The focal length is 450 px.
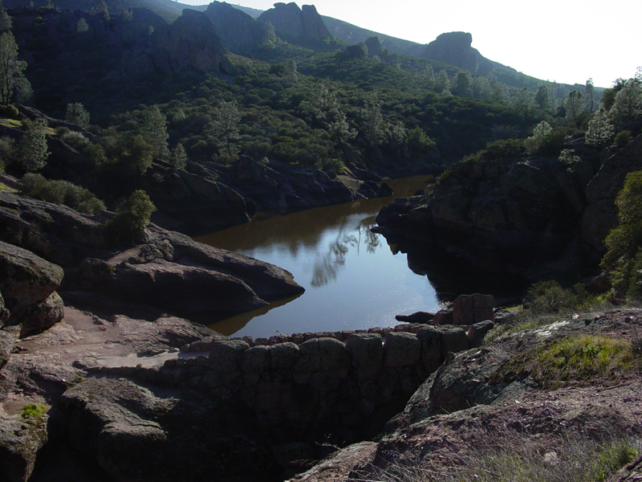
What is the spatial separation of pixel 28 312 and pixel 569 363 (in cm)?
1406

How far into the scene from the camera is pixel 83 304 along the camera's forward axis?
16891 millimetres

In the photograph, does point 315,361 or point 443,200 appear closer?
point 315,361

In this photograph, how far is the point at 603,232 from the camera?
949 inches

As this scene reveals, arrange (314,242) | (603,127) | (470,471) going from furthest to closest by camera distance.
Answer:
(314,242)
(603,127)
(470,471)

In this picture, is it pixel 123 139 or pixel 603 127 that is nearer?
pixel 603 127

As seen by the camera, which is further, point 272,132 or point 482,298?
point 272,132

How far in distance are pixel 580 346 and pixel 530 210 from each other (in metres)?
25.3

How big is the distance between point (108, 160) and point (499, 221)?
30.3 m

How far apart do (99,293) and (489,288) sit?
19871 millimetres

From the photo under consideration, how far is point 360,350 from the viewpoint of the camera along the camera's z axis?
11.5 metres

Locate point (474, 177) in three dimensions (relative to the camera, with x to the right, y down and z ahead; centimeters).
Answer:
(1179, -490, 3441)

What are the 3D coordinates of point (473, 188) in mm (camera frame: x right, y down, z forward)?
(11423, -3927, 33500)

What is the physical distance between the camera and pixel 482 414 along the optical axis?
5699 millimetres

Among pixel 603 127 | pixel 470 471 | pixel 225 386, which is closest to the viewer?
pixel 470 471

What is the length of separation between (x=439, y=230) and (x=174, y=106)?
159 ft

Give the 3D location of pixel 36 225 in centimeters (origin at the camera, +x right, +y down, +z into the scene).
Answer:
(-1167, -64, 1839)

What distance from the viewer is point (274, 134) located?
63.3 meters

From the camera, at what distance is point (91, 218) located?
21.4m

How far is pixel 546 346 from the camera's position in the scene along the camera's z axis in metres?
7.19

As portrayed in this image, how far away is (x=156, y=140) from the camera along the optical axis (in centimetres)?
4512

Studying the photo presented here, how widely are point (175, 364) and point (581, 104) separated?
278 ft

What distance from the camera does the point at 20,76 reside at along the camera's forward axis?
58250 millimetres
